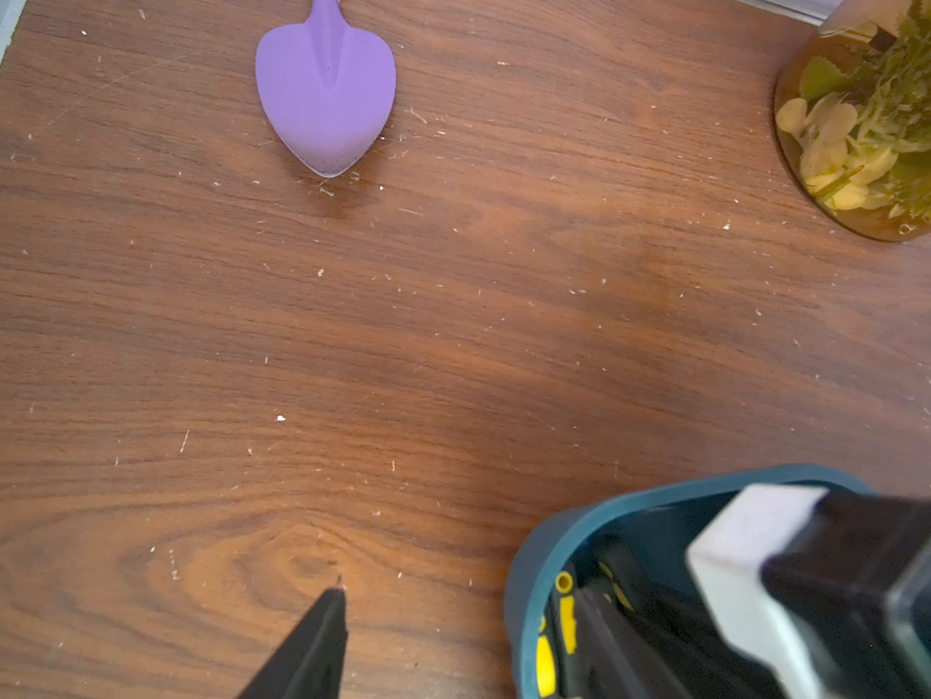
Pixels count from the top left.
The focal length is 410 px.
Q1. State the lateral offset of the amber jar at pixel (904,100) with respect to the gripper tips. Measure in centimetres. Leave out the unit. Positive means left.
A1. -23.6

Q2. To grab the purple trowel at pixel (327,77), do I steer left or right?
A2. left

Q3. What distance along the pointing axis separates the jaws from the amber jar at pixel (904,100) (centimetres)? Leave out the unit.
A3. 18.9

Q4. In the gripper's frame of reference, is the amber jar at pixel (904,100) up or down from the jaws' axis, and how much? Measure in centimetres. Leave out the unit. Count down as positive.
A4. -10.8

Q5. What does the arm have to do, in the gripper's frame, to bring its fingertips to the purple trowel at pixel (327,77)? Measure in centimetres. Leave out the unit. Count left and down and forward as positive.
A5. 6.9, -11.9, 20.1

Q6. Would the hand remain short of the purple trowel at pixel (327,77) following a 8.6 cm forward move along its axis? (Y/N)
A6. Y

